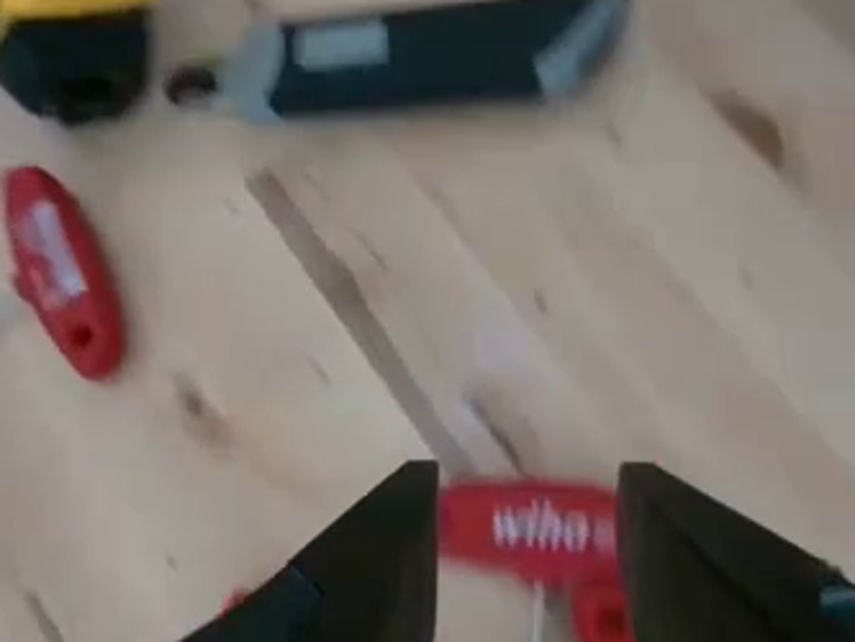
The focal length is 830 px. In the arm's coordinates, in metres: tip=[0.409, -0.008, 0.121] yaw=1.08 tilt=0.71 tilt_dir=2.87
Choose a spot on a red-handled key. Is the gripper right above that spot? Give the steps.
Red-handled key: at (527, 530)
Going straight down, the gripper lands at: (572, 556)
Error right in the image ≈ -0.011 m
Error up in the image ≈ 0.006 m
Image right, in the arm's axes = (cos(yaw), sin(yaw)) = (cos(1.08), sin(1.08)) = (0.471, 0.882)
Image up, in the arm's axes = (-sin(yaw), cos(yaw)) = (-0.882, 0.471)
Move = error right * image right + error up * image up = -0.011 * (0.471, 0.882) + 0.006 * (-0.882, 0.471) = (-0.010, -0.007) m
Target = tip + move = (0.409, -0.008) + (-0.010, -0.007) = (0.399, -0.015) m
Distance to move = sqrt((-0.010)^2 + (-0.007)^2) = 0.012 m
Lined up (within 0.02 m)? 0.012 < 0.02, so yes
